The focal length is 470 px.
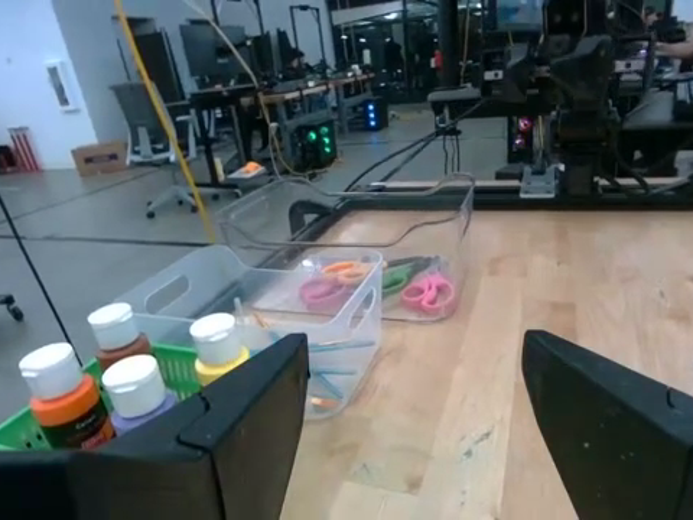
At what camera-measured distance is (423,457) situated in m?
0.299

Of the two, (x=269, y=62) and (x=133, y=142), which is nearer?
(x=133, y=142)

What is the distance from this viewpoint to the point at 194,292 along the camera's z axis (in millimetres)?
461

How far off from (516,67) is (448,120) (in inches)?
27.45

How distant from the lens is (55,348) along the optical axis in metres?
0.284

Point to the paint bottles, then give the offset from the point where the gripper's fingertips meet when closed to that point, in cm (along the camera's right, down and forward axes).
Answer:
(120, 379), offset (-13.1, 4.1, 13.6)

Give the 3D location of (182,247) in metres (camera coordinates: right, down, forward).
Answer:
(-1.131, -0.084, 3.294)

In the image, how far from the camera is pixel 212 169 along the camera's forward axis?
14.245 ft

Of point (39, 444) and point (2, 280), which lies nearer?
point (39, 444)

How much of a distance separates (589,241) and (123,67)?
21.865 ft

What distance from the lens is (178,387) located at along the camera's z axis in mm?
359

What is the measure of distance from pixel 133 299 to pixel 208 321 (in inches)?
5.73

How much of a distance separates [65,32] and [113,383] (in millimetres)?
6702

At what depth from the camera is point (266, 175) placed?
14.934 feet

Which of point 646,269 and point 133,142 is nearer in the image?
point 646,269

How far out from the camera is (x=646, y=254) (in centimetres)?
51.3

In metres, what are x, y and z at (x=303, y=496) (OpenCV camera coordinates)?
(-0.026, 0.144, 0.284)

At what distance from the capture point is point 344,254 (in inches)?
24.51
